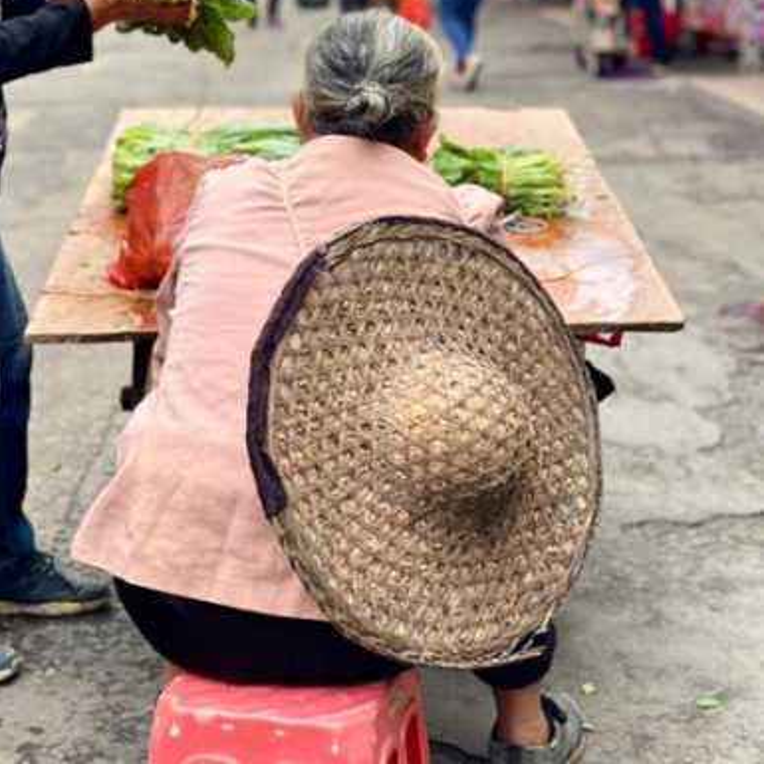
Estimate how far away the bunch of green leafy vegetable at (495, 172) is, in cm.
386.7
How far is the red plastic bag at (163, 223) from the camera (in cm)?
338.3
